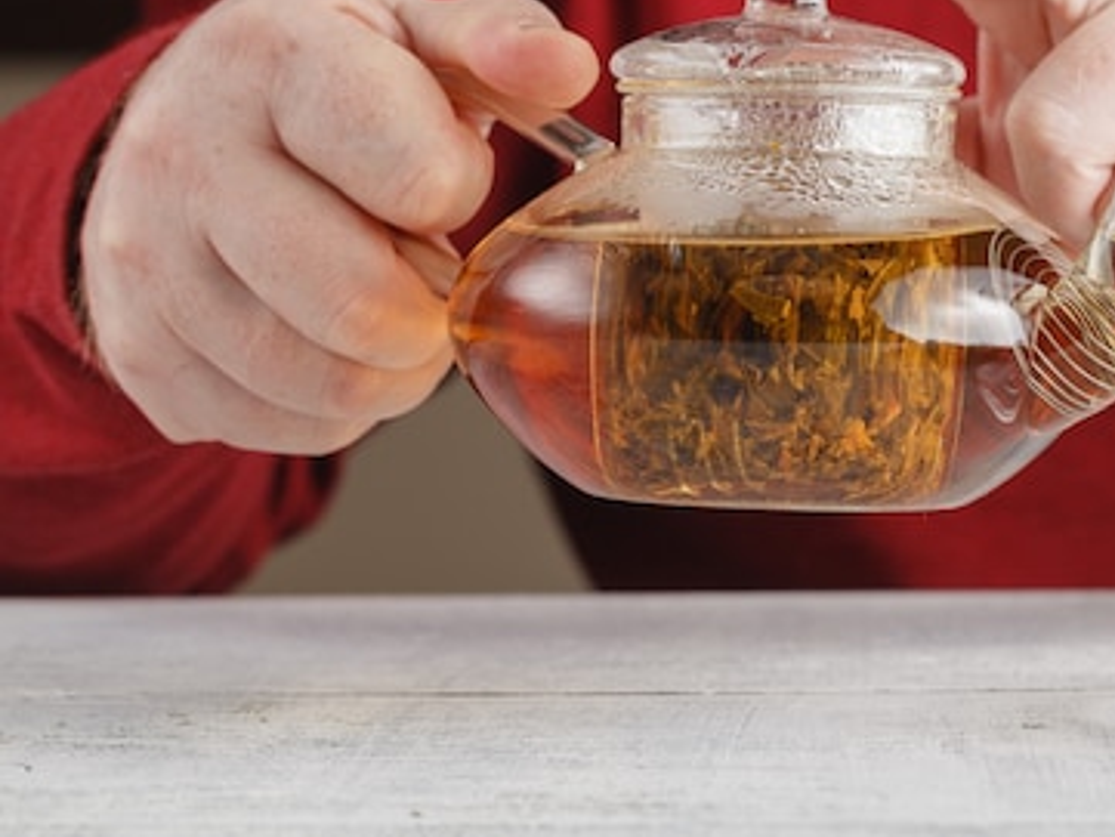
- point 915,353 depth from viewpoint: 0.818 m
- the teapot lid depth estimate: 0.841 m
- depth at the glass teapot: 0.810 m
- point 1033,545 distance from lens: 1.232 m
